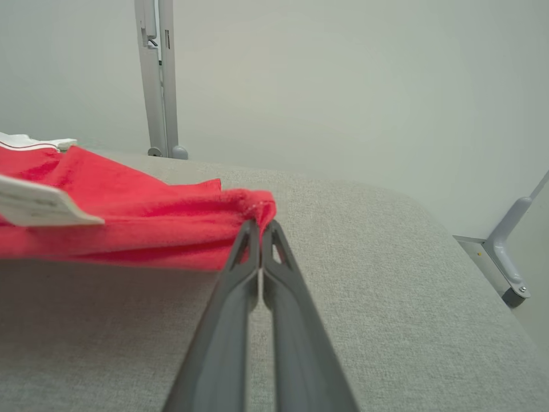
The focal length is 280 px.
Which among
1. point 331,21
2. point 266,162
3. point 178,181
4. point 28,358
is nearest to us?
point 28,358

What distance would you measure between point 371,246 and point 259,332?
6.57 inches

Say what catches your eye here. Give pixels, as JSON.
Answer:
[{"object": "pinched red cloth", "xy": [263, 220]}]

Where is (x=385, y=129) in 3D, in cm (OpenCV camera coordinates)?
(26.7, -18.4, 70.1)

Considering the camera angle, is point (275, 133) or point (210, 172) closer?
point (210, 172)

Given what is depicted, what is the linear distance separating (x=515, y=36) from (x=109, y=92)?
2.907 feet

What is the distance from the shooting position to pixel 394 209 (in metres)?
0.401

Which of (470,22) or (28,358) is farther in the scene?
(470,22)

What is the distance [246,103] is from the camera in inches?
26.19

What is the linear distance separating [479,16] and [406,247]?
548mm

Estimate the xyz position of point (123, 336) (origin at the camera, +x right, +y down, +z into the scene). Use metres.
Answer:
(-0.103, 0.090, 0.184)

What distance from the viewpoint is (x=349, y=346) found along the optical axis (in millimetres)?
215

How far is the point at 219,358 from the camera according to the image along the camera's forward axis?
5.7 centimetres

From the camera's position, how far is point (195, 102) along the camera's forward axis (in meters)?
0.661

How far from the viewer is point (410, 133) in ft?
2.318

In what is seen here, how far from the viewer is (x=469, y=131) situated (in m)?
0.704

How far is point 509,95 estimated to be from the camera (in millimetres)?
654

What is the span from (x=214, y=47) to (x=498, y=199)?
0.838 meters
